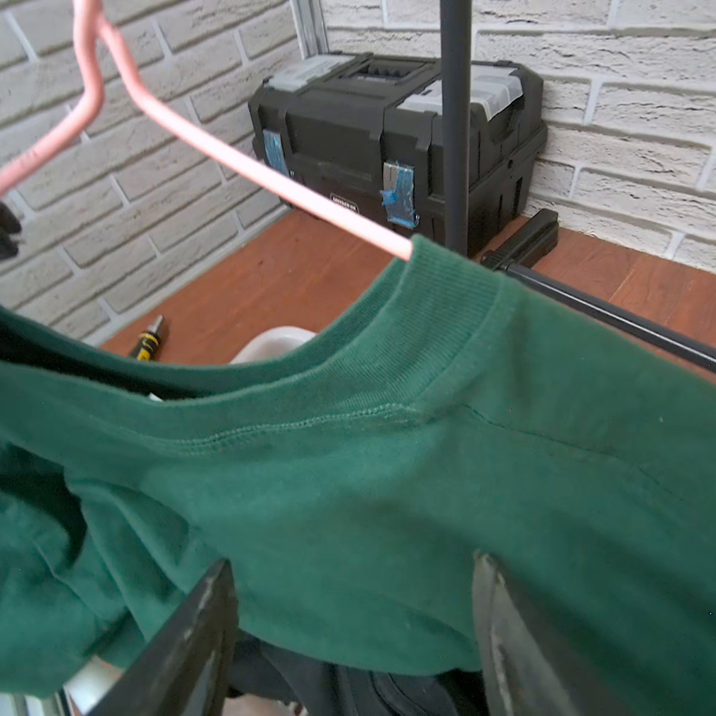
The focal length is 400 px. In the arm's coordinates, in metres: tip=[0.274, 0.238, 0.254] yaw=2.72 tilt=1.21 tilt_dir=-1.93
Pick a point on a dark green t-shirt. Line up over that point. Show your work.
Dark green t-shirt: at (468, 421)
Where the gripper would land: (406, 661)
Error right in the picture ~ 0.032 m
Error up in the picture ~ 0.042 m
Picture right, in the arm's axes = (cos(yaw), sin(yaw)) = (cos(2.72), sin(2.72)) = (-0.912, 0.409)
Picture up, in the arm's axes = (-sin(yaw), cos(yaw)) = (-0.409, -0.912)
Move = error right * picture right + error up * picture up = 0.032 * (-0.912, 0.409) + 0.042 * (-0.409, -0.912) = (-0.046, -0.025) m
Target = tip + move = (0.274, 0.238) + (-0.046, -0.025) = (0.228, 0.213) m
Length of the move = sqrt((-0.046)**2 + (-0.025)**2) = 0.052 m
Lined up before moving (within 0.02 m)? 0.052 >= 0.02, so no
